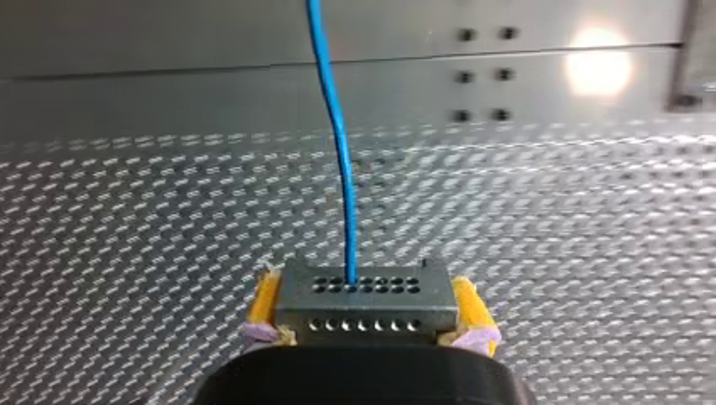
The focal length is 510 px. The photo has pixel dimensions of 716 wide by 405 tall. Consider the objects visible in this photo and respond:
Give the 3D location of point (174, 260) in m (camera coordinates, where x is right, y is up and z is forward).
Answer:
(-0.168, -0.040, 0.463)

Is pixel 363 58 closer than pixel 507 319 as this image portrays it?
Yes

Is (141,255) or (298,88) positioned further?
(141,255)

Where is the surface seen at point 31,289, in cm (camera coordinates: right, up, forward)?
(-31.1, -6.9, 48.2)

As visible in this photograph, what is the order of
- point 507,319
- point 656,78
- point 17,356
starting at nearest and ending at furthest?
point 656,78
point 507,319
point 17,356

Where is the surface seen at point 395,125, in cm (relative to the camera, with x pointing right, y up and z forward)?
(2.9, 7.4, 41.3)

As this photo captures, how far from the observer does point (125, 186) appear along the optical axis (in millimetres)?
445

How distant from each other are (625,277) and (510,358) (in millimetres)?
124

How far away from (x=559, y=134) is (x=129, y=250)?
38.5 centimetres

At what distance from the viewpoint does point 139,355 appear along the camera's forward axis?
1.632 feet

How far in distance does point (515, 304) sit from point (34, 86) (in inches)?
17.75

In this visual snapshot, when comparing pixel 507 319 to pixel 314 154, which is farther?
pixel 507 319

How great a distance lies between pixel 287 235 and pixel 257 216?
0.102 feet

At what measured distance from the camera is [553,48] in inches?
15.22

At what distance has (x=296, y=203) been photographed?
0.439 m

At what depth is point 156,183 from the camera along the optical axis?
0.442 meters

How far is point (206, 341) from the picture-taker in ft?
1.599

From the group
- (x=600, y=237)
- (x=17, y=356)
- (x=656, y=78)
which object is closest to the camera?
(x=656, y=78)

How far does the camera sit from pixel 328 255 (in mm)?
452

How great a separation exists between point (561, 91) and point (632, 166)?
8.5 cm

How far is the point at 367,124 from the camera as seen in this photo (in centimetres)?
41.4

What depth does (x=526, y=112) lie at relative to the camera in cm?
40.3
